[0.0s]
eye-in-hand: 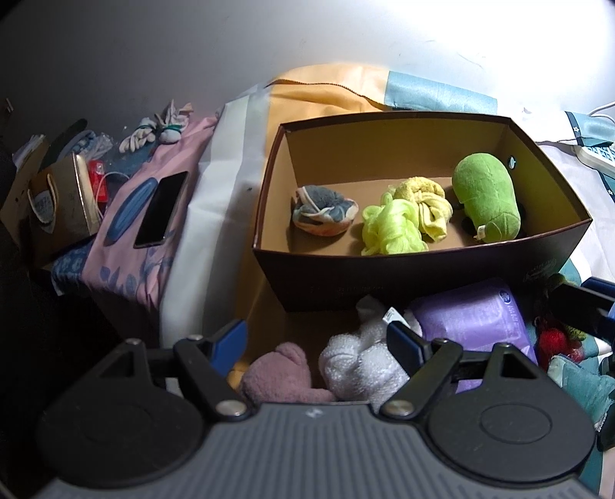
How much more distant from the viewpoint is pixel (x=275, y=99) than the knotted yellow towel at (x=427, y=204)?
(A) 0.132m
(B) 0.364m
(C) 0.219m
(A)
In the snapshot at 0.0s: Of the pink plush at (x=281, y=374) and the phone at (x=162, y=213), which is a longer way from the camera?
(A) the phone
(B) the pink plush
(A)
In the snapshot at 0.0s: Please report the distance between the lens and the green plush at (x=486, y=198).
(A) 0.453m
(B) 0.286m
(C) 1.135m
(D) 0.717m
(B)
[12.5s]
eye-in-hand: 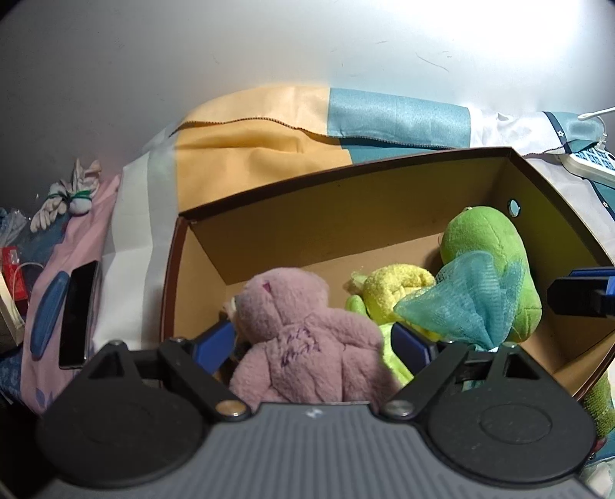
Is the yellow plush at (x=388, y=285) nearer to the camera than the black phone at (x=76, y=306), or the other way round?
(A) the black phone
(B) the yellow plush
(B)
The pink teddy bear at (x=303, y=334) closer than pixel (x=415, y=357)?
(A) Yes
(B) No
(B)
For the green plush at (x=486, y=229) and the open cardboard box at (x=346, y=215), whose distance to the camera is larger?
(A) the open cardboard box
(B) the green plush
(A)
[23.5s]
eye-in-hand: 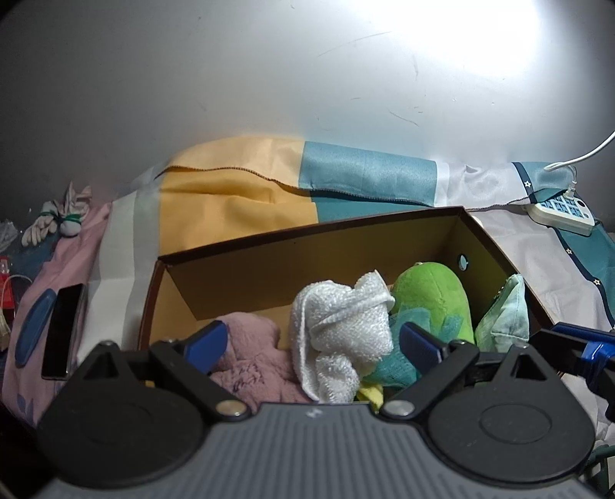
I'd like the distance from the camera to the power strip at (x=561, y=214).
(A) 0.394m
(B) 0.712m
(A)
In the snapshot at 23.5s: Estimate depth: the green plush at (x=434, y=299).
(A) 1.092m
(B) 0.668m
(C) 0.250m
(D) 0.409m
(C)
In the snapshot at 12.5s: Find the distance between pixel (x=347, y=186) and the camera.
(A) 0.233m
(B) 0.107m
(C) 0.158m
(A)
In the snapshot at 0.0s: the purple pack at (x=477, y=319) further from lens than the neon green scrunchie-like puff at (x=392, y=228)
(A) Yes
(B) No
(B)
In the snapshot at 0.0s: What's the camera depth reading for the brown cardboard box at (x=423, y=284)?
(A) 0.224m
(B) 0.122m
(A)
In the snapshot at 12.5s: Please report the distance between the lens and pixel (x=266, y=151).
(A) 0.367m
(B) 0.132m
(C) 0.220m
(A)
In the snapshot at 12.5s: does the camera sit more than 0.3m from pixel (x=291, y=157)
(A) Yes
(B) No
(A)
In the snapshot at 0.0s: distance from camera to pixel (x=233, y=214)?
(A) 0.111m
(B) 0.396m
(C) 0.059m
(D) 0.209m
(B)
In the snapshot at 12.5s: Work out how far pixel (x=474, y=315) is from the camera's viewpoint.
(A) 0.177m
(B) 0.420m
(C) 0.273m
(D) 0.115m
(A)
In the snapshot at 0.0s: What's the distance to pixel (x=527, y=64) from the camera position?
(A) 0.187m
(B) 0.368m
(B)
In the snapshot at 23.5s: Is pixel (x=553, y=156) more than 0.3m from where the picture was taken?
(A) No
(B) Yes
(B)
